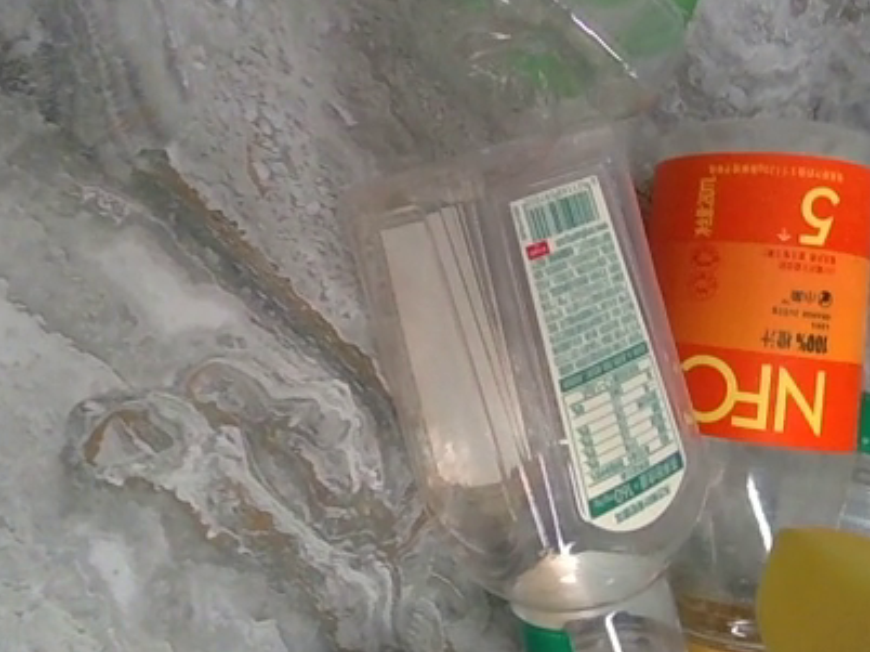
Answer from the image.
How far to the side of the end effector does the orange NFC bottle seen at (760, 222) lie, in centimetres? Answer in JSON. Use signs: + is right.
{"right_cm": 10.9}
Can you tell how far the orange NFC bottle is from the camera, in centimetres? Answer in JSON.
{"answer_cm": 21.9}
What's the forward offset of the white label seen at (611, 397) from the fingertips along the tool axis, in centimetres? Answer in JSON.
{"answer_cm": 8.5}
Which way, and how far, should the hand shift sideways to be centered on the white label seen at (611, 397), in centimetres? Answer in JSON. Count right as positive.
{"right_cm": 5.9}
